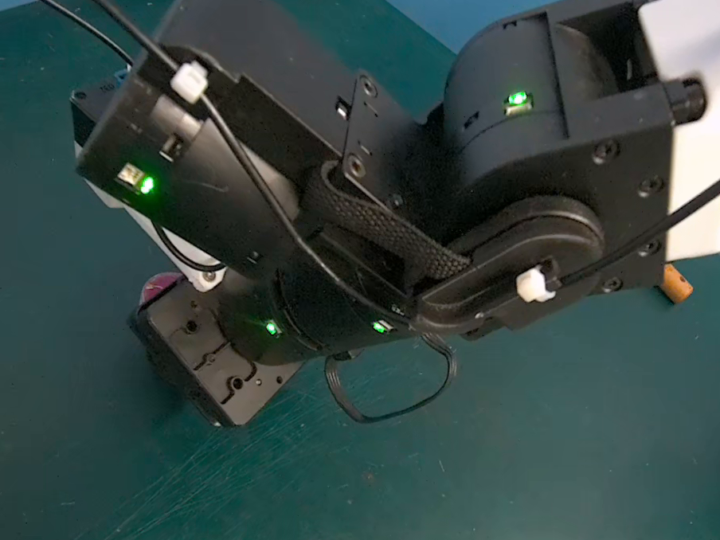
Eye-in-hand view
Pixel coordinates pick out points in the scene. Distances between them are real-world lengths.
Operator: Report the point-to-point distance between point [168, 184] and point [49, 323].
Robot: Around 209 mm.
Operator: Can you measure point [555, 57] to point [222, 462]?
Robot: Around 258 mm.
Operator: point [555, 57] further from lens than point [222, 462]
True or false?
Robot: False.
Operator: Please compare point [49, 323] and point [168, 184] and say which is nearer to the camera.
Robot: Point [168, 184].
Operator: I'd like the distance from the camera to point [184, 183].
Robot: Around 168 mm.
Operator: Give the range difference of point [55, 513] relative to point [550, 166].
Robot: Around 130 mm.
